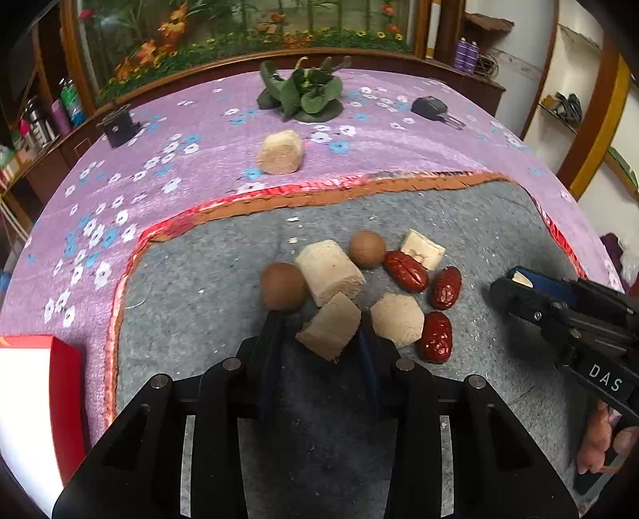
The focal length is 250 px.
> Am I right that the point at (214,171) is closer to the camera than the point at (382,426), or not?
no
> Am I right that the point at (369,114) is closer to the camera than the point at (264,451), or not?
no
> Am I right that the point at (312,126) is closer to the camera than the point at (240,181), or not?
no
